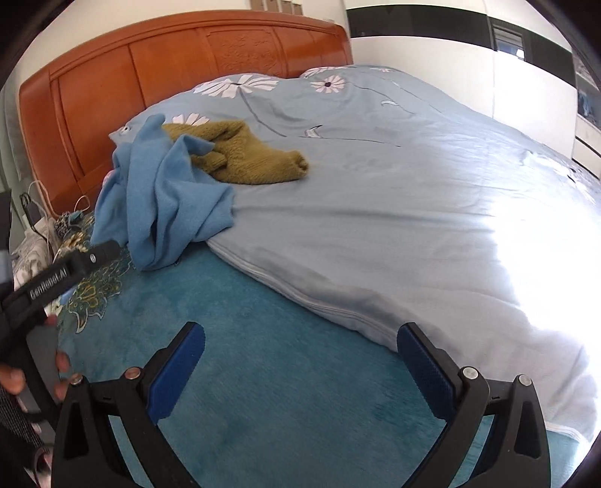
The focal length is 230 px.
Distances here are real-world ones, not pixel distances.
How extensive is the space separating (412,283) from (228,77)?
76.9 centimetres

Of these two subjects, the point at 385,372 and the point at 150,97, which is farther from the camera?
the point at 150,97

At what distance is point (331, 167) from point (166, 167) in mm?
240

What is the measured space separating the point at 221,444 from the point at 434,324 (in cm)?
15.7

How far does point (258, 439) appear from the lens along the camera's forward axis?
0.104 meters

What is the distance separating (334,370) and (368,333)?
0.034m

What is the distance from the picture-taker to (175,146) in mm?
238

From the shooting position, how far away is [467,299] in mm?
137

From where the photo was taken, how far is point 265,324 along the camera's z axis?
0.561ft

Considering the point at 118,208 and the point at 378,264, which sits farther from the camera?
the point at 118,208

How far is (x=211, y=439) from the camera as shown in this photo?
104mm

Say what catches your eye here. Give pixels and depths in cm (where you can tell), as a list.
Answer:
- pale blue floral duvet (394,187): 27.1 cm
- olive knitted sweater (248,157): 35.7 cm
- orange wooden headboard (169,63)
- charger (34,210)
- teal blanket (263,375): 13.9 cm

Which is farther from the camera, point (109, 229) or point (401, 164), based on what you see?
point (401, 164)

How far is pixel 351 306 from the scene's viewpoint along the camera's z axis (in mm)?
154

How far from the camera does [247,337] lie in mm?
164

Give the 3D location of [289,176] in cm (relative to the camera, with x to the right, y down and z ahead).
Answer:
(-1.4, -11.6, 31.6)

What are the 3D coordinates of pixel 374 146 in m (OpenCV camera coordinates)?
(0.146, -0.218, 0.397)

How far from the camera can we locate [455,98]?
3.188 ft
